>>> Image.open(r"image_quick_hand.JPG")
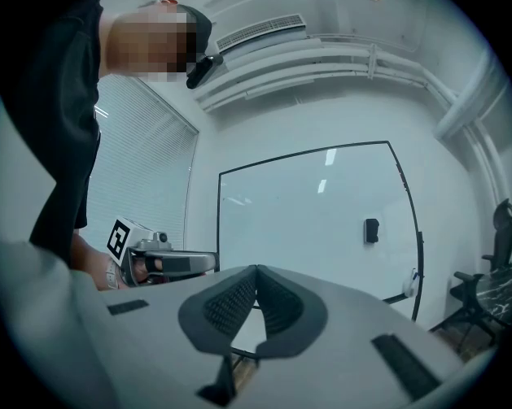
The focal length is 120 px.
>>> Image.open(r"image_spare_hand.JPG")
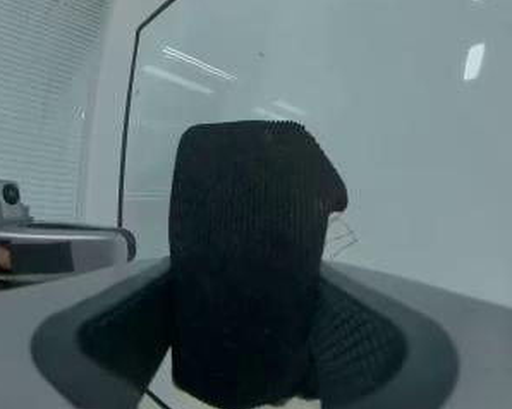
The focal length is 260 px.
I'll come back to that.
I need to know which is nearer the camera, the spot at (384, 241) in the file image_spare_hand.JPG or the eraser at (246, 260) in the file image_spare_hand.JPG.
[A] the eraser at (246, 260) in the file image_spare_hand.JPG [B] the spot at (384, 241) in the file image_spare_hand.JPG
A
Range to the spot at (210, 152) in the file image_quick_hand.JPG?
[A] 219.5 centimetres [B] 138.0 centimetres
B
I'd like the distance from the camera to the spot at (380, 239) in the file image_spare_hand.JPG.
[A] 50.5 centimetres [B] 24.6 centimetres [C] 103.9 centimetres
B
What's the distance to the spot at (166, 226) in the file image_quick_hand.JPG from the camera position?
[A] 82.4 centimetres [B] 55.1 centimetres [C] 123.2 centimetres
A
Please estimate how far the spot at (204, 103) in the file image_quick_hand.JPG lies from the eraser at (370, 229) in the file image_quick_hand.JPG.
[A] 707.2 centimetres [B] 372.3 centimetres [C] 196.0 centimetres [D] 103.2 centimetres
C
